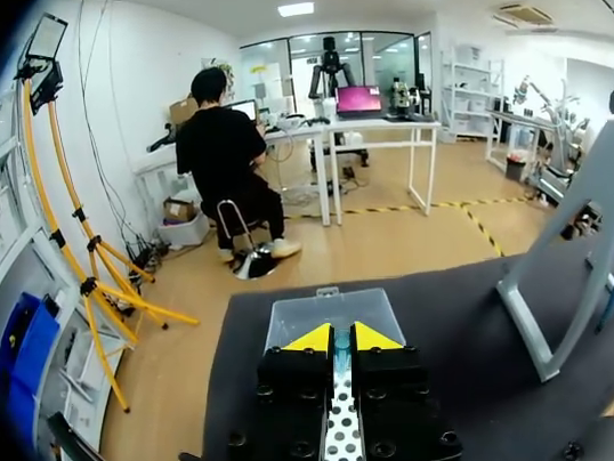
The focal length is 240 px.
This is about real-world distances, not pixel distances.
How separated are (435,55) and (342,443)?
5154mm

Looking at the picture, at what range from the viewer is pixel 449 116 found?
3.425 meters

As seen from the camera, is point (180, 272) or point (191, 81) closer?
point (180, 272)

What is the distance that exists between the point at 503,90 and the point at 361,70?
3.092 m

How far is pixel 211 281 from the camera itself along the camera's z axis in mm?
1531

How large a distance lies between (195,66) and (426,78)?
181.45 inches

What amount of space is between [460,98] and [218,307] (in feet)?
15.134

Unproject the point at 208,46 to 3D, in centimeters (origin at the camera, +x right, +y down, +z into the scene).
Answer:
(-175.3, -298.9, 288.3)

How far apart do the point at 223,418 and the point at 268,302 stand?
17.5 centimetres

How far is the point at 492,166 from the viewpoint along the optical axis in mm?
2452

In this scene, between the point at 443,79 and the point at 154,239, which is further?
the point at 443,79

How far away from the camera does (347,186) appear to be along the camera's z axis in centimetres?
236.3

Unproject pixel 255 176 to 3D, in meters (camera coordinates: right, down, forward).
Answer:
(-0.295, -0.301, 1.316)

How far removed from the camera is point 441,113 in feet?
12.138

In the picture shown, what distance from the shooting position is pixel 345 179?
250.9cm

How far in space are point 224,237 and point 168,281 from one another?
609 mm

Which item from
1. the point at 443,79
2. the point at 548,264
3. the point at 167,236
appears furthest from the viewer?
the point at 443,79

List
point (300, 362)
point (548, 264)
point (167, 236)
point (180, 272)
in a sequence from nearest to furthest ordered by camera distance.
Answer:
1. point (300, 362)
2. point (548, 264)
3. point (180, 272)
4. point (167, 236)

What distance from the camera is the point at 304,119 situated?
1.472 meters

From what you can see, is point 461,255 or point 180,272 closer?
point 461,255

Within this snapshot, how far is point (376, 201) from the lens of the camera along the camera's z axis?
2.051 meters

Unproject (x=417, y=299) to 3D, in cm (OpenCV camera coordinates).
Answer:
(14.4, 9.3, 28.9)

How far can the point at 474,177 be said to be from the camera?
2.229m
